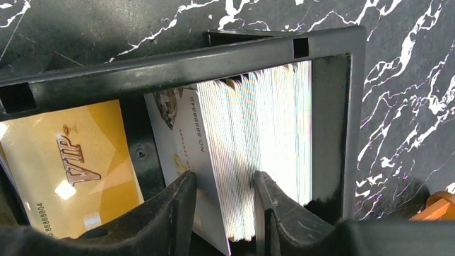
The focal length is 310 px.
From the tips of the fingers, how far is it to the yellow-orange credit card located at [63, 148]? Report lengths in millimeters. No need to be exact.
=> 82
